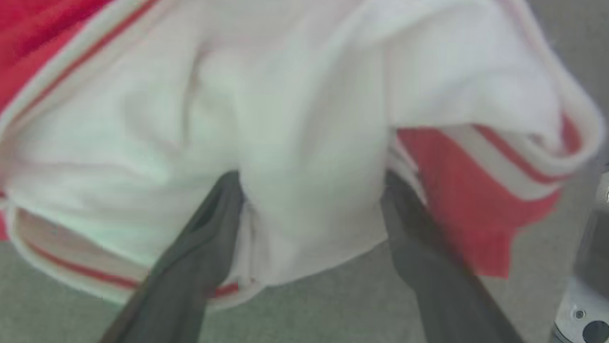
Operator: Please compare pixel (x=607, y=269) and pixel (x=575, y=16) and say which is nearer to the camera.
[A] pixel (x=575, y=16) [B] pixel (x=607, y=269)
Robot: [A]
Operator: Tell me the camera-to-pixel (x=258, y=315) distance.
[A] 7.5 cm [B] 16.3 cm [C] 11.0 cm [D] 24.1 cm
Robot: [C]
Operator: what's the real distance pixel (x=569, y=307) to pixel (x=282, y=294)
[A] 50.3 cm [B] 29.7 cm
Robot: [B]
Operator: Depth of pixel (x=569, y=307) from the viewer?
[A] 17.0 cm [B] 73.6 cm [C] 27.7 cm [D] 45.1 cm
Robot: [C]
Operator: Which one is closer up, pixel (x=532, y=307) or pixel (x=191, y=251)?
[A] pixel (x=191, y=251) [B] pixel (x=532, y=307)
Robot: [A]
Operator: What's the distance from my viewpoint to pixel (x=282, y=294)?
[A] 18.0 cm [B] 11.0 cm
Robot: [B]
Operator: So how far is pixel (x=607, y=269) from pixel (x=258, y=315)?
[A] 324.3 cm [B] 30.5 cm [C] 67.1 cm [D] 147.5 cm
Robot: [B]
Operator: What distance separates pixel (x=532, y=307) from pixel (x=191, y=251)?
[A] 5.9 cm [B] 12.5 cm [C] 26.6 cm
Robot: [B]
